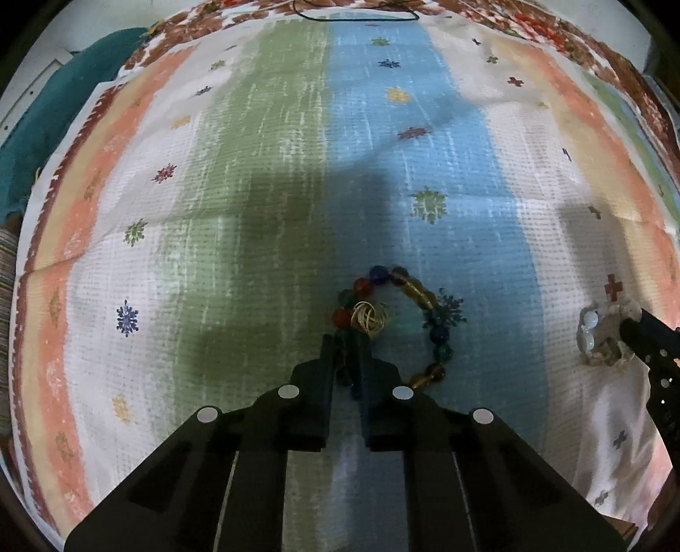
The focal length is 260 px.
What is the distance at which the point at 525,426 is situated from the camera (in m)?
0.097

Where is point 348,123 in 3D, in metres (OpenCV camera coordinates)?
(0.003, -0.108, 0.158)

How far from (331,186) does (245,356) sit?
10.2cm

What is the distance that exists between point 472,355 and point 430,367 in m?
0.023

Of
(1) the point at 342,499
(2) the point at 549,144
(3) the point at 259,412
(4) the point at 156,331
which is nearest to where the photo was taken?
(3) the point at 259,412

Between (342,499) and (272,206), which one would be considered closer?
(342,499)

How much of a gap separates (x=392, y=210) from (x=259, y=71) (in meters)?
0.213

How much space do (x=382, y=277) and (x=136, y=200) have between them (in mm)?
193

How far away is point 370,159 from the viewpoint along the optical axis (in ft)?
0.479

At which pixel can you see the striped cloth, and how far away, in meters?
[263,128], 0.161 meters

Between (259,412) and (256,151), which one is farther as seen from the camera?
(256,151)

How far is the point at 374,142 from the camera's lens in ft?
0.494

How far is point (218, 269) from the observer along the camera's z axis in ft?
0.424

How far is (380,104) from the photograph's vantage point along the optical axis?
0.164m

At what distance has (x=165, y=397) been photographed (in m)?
0.107

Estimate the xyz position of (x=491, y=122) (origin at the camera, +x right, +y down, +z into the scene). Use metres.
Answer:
(0.113, -0.121, 0.150)

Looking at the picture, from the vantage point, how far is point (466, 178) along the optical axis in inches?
5.44

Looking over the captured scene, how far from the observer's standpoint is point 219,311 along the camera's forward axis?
0.401 ft

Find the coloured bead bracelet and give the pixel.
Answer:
(437, 336)
